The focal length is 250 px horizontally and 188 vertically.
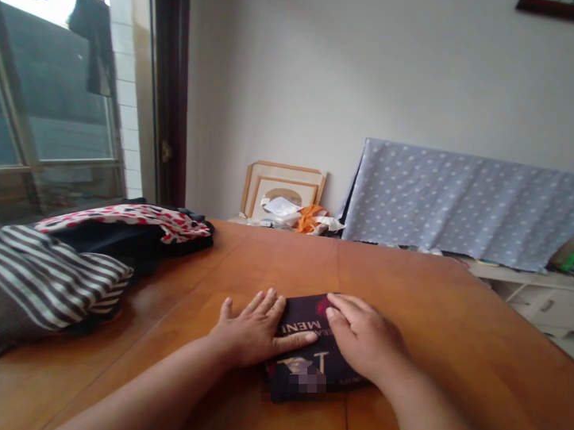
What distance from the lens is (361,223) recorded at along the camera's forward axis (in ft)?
4.59

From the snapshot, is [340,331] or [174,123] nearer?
[340,331]

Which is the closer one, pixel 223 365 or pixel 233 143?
pixel 223 365

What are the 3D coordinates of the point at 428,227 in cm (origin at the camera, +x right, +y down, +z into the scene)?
(83.7, 9.6, 139.0)

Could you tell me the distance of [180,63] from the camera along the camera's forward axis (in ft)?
4.17

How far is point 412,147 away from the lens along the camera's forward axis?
122.5 centimetres

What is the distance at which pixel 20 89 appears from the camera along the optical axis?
215.0cm

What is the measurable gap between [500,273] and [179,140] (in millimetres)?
2045

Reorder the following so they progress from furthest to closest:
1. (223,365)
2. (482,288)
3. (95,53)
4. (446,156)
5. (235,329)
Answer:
(95,53)
(446,156)
(482,288)
(235,329)
(223,365)

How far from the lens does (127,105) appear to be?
1.34 metres

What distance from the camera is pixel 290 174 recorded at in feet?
5.30

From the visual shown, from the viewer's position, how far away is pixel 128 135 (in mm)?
1445

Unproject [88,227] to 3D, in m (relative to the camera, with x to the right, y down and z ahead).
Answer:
(-0.383, 0.036, 0.549)

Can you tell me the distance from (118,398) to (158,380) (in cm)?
3.1

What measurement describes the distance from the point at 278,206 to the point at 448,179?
0.99 metres

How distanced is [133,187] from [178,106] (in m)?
0.65

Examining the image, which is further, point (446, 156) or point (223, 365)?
point (446, 156)

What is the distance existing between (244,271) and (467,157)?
1.32 metres

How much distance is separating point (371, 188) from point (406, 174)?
0.20 m

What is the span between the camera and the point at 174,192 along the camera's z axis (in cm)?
153.2

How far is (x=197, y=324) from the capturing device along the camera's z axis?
40.8 cm

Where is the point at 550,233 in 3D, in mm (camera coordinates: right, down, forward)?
(1559, 144, 1307)

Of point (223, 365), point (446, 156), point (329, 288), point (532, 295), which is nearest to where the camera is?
point (223, 365)
